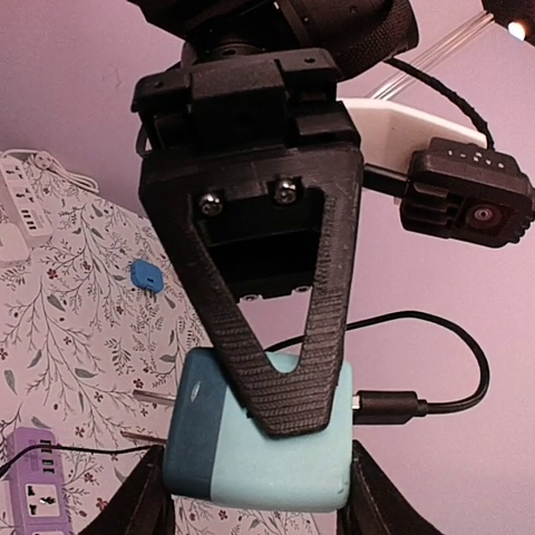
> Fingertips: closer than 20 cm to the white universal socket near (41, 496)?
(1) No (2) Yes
1
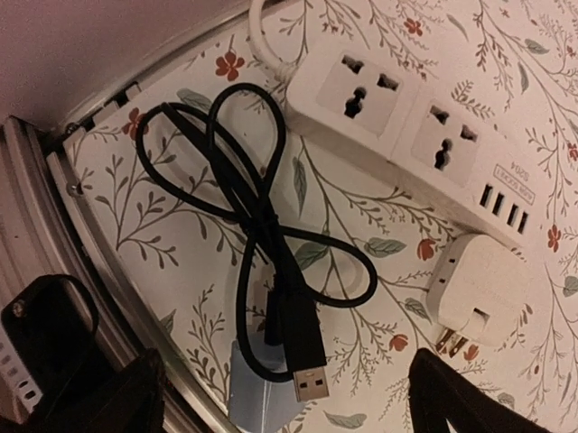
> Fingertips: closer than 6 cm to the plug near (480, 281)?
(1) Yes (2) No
2
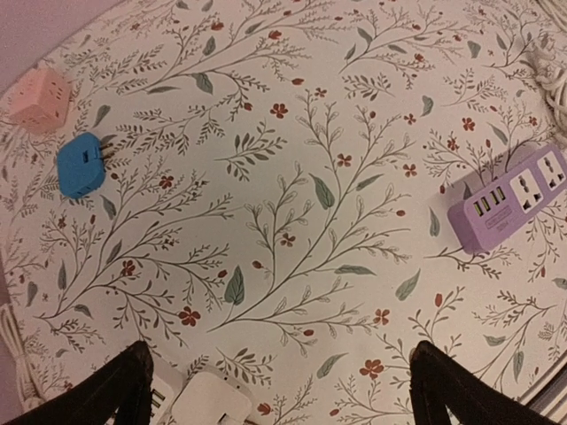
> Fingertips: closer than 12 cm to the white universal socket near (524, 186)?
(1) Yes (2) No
2
